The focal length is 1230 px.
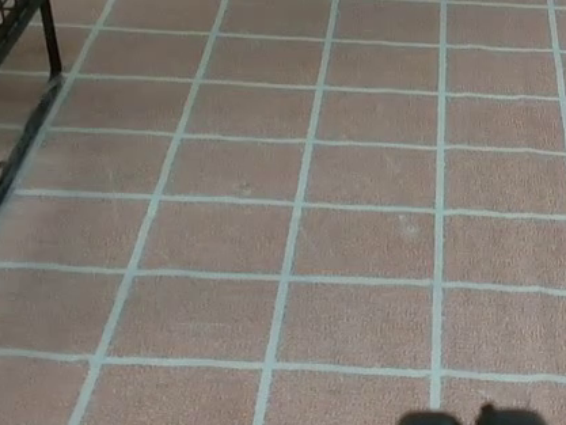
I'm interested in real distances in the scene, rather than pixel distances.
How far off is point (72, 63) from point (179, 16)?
68 millimetres

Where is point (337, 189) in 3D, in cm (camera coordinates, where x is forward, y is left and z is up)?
(51.5, -2.3, 1.0)

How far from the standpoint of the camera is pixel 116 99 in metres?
0.577

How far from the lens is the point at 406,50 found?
61.1 cm

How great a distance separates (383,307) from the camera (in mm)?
453

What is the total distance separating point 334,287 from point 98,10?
0.252m

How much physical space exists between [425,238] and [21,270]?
15.4 cm

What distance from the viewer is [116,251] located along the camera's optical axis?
48.5cm

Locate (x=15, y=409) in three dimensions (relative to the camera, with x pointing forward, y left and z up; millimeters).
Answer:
(418, 86, -64)

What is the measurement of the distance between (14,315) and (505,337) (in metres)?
0.176

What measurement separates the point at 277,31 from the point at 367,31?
4.5 cm

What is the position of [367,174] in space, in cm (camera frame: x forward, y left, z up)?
(52.4, -3.6, 1.6)

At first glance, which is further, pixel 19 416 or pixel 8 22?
pixel 8 22

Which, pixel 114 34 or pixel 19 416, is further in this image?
pixel 114 34

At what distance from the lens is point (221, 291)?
18.24 inches

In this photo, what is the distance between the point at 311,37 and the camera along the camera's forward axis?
62.2 cm

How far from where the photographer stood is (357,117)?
1.841ft

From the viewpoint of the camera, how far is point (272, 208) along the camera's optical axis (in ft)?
1.657

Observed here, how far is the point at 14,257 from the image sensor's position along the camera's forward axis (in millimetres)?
483

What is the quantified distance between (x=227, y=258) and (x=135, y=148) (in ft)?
0.288
